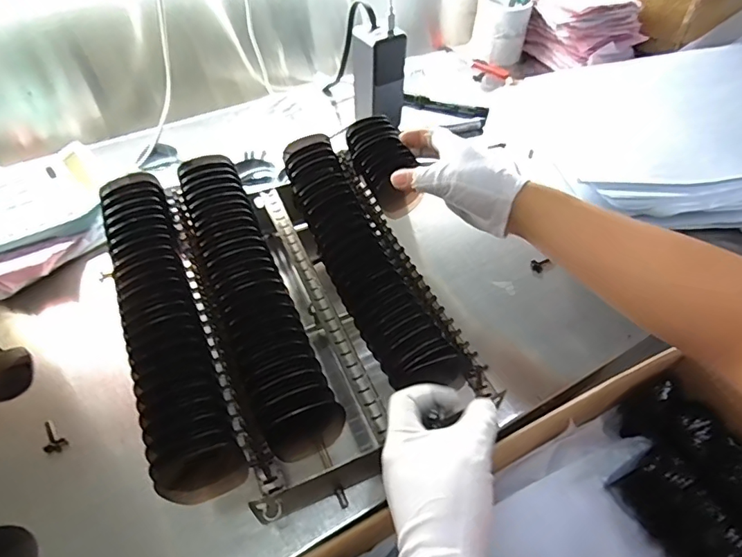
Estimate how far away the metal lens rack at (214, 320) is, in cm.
42.2
